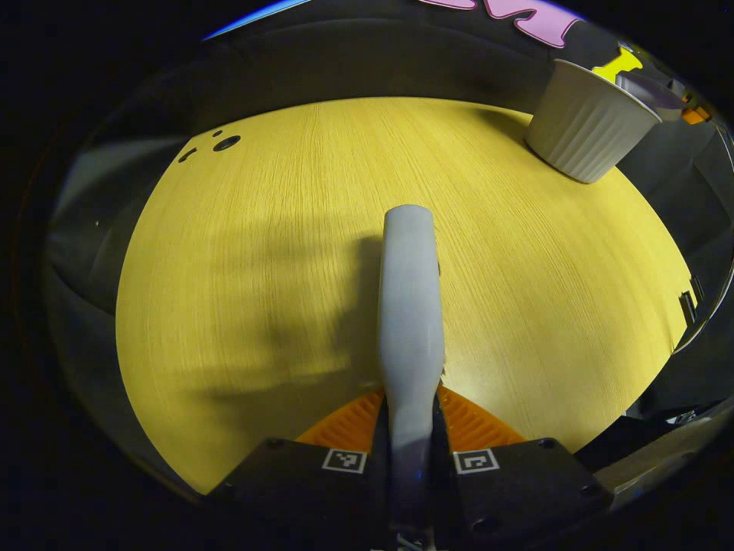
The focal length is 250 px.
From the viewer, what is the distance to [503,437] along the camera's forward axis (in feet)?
0.23

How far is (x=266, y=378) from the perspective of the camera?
0.557ft

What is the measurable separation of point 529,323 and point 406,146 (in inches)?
11.61

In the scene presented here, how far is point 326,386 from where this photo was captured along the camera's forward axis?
0.17m

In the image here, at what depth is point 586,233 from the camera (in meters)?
0.23

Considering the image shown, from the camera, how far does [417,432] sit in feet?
0.30

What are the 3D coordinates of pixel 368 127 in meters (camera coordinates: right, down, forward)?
(-0.010, -0.262, 0.320)

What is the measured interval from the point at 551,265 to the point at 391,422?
23.9 cm

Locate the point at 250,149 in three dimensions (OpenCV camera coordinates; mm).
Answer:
(-193, -219, 304)

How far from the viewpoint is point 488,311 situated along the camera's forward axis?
0.626ft

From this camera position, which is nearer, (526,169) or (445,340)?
(445,340)

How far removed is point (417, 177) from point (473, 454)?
29.3 cm

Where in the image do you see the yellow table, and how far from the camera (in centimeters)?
(244, 252), 22.1 centimeters

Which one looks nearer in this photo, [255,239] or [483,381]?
[483,381]

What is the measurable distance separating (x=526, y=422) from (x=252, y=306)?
0.876 feet

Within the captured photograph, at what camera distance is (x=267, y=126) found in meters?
0.34

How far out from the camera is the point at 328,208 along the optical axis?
0.24 meters

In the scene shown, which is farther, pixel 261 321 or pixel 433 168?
pixel 433 168
